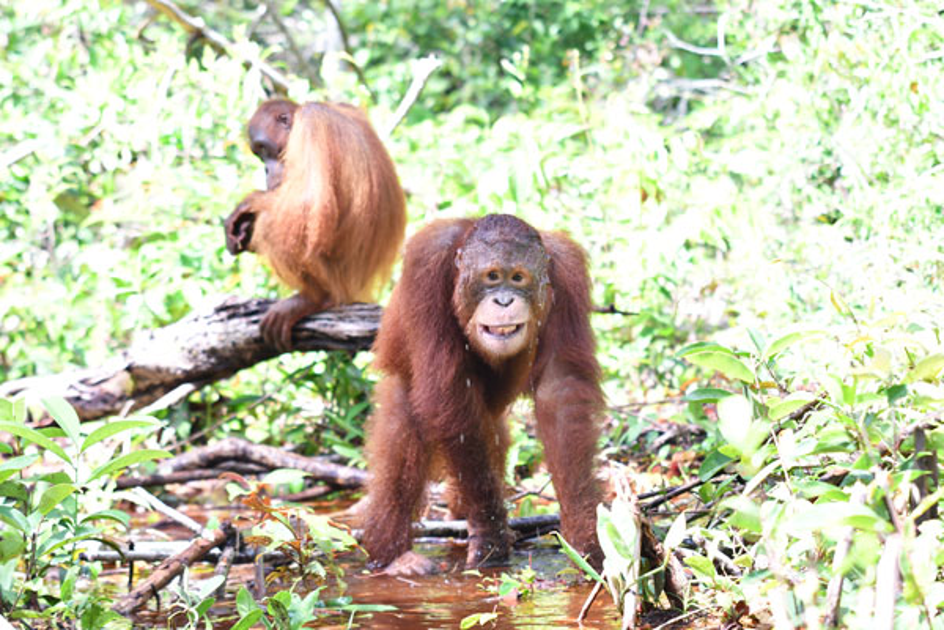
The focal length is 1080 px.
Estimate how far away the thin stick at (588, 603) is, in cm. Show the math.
Opposite edges: (601, 582), (578, 623)
True size ≈ 11.9 cm
Apparent size = √((601 − 578)² + (623 − 582)²) = 47 px
Distance = focal length × true size / apparent size = 1080 × 11.9 / 47 = 273.4 cm
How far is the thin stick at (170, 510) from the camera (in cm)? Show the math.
Opposite edges: (129, 489), (202, 534)
True size ≈ 29.7 cm
Apparent size = √((202 − 129)² + (534 − 489)²) = 86 px
Distance = focal length × true size / apparent size = 1080 × 29.7 / 86 = 373.0 cm
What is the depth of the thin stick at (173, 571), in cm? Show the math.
Opposite edges: (115, 610), (234, 527)
True size ≈ 42.1 cm
Apparent size = √((234 − 115)² + (610 − 527)²) = 145 px
Distance = focal length × true size / apparent size = 1080 × 42.1 / 145 = 313.6 cm
